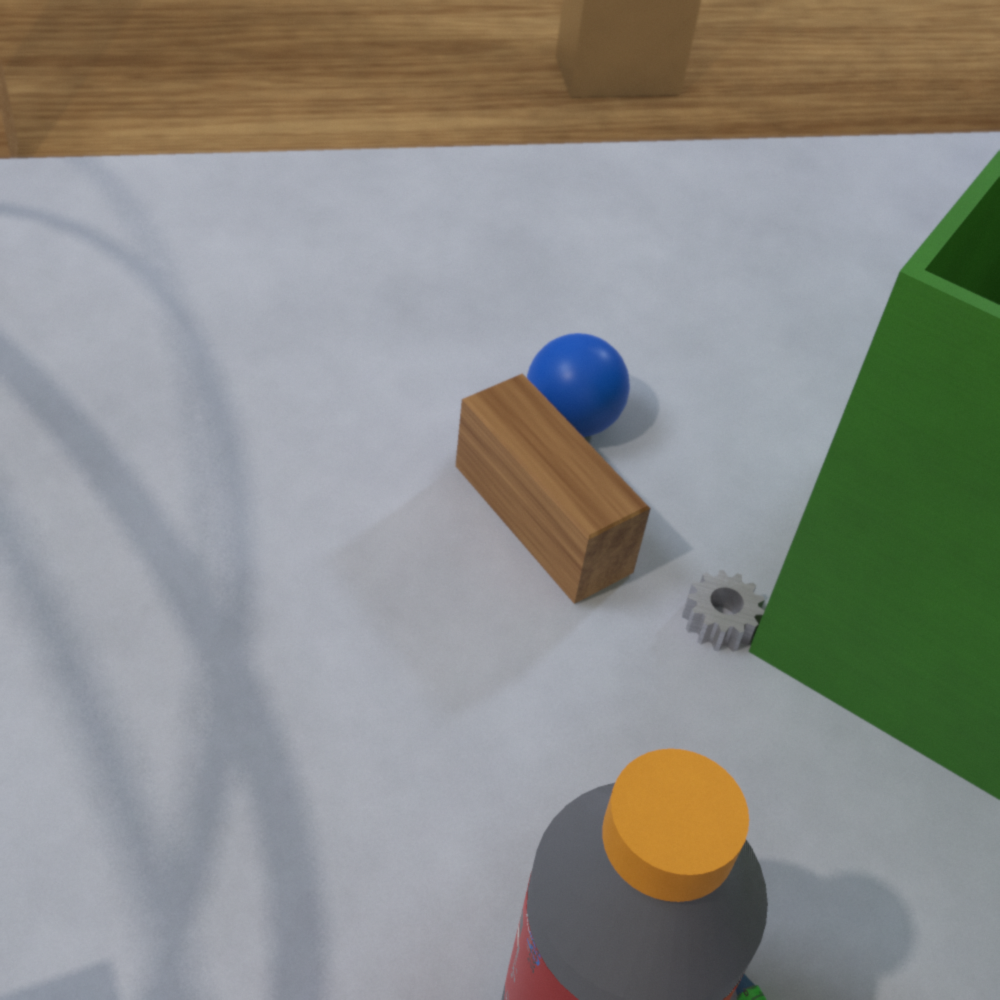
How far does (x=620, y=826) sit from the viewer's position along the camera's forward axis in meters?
0.29

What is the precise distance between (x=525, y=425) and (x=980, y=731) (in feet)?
0.59

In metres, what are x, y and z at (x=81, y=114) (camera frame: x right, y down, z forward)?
(-0.519, -0.478, 1.700)

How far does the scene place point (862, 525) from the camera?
0.41 m

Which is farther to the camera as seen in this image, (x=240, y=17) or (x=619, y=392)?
(x=240, y=17)

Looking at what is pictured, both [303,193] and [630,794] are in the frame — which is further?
[303,193]

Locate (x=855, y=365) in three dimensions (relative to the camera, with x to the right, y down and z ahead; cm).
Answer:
(15.0, -5.7, 57.7)

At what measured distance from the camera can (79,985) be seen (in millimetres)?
380

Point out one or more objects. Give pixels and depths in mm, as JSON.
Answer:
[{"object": "block", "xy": [550, 487], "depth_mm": 466}, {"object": "bottle", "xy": [643, 890], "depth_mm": 294}]

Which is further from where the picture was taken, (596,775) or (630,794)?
(596,775)

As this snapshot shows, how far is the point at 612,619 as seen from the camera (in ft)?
1.57

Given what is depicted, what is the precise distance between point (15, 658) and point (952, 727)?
30.4cm

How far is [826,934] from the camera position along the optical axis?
1.345ft

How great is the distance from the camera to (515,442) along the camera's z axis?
1.569 feet

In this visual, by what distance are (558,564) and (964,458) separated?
15.5cm

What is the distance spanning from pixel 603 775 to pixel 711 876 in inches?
5.94

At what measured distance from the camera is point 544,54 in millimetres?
1884

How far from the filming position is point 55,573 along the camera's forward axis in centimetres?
47.1
